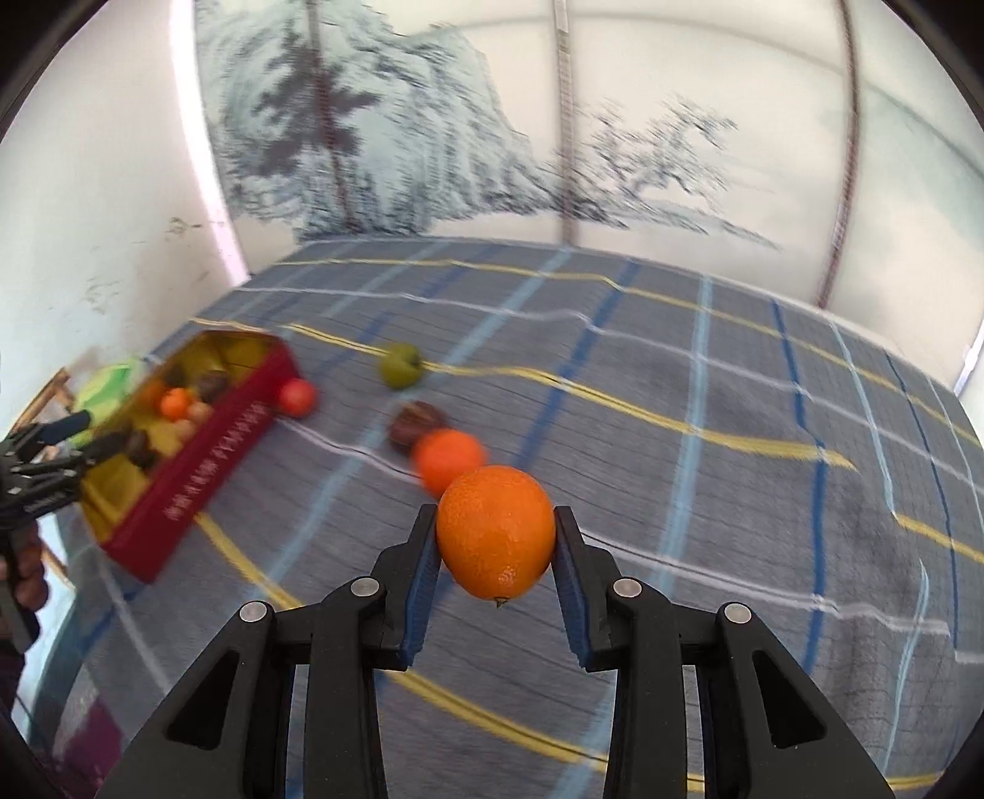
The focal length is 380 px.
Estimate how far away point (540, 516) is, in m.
0.102
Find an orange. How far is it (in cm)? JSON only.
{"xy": [497, 533], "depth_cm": 9.6}
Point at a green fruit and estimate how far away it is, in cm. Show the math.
Pixel: (401, 367)
Edge pixels: (379, 371), (422, 360)
Size in the image = sqrt((422 - 379)^2 + (371 - 360)^2) = 44 px
Real size ≈ 3.6 cm
Distance = focal length * real size / size in the image = 380 * 3.6 / 44 = 31.1 cm
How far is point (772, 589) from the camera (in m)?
0.156
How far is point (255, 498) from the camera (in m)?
0.231
